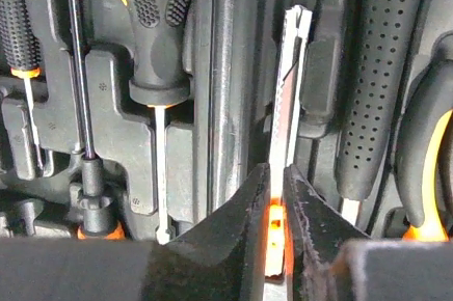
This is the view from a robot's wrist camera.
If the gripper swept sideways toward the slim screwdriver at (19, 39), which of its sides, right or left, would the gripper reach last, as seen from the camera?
left

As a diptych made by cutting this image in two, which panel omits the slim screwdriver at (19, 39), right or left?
right

